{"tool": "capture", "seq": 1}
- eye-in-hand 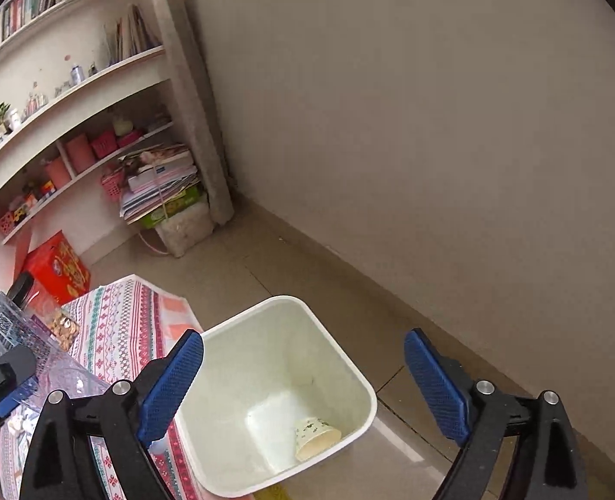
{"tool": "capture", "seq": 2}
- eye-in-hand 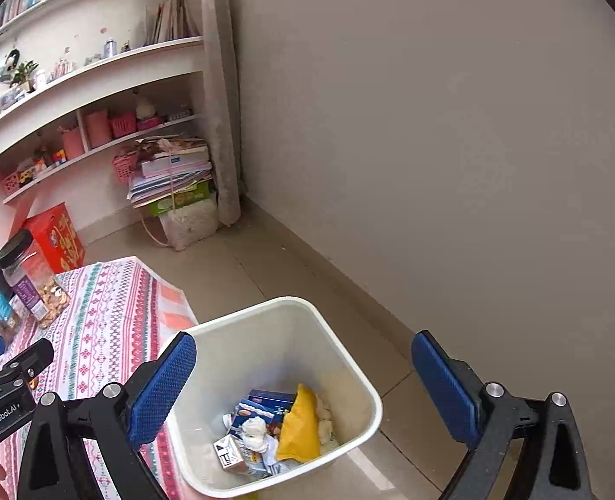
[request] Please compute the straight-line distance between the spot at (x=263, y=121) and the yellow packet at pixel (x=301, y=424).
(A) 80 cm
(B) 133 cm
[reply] A
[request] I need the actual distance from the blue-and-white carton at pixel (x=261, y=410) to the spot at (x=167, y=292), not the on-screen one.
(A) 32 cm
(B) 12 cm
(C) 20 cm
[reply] A
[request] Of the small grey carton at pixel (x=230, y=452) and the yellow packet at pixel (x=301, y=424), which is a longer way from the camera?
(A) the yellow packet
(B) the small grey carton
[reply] A
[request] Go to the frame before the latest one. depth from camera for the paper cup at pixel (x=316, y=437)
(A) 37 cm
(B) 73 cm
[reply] A
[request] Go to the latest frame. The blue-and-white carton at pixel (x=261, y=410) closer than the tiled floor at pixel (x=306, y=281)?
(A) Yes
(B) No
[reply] A
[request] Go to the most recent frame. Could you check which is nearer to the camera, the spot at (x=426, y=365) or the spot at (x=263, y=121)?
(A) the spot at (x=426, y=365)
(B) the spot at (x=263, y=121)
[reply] A
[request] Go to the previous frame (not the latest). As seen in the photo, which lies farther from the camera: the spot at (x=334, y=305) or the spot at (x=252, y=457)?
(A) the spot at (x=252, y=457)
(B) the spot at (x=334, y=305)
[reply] B
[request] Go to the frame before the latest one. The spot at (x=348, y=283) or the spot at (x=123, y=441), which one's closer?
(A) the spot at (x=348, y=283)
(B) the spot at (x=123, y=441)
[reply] B
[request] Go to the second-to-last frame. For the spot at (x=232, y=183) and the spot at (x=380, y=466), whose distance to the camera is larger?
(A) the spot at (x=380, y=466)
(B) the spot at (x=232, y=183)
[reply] B
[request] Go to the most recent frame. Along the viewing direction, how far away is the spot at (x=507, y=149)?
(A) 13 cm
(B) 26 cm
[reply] B
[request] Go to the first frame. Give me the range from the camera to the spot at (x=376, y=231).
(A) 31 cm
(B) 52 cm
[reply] B
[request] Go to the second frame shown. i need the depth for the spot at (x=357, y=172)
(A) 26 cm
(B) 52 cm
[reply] B
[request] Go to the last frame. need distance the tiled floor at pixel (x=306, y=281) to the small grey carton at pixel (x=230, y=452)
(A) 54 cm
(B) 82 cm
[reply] A
